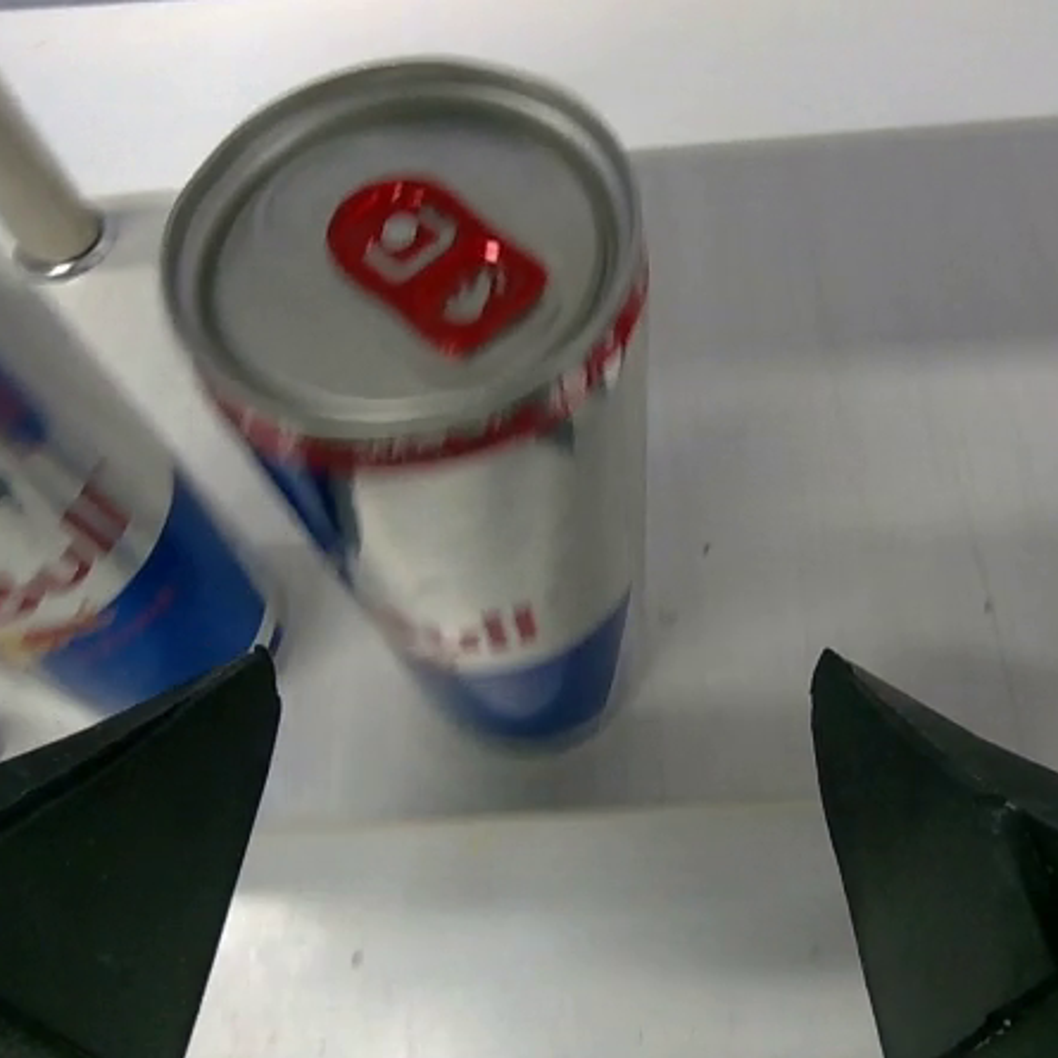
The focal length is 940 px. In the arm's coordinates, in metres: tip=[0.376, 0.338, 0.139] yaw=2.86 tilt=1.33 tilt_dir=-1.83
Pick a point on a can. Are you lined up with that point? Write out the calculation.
Can: pixel (407, 272)
Spot straight below the gripper: (540, 681)
Offset right in the image ≈ -0.005 m
Offset up in the image ≈ 0.019 m
Image right, in the arm's axes = (cos(yaw), sin(yaw)) = (cos(2.86), sin(2.86)) = (-0.961, 0.278)
Image up, in the arm's axes = (-sin(yaw), cos(yaw)) = (-0.278, -0.961)
Move = offset right × image right + offset up × image up = -0.005 × (-0.961, 0.278) + 0.019 × (-0.278, -0.961) = (0.000, -0.020) m
Target = tip + move = (0.376, 0.338) + (0.000, -0.020) = (0.376, 0.318) m
Distance to move = √(0.000² + (-0.020)²) = 0.02000 m
Lined up (within 0.02 m)? 0.02000 ≥ 0.02, so no
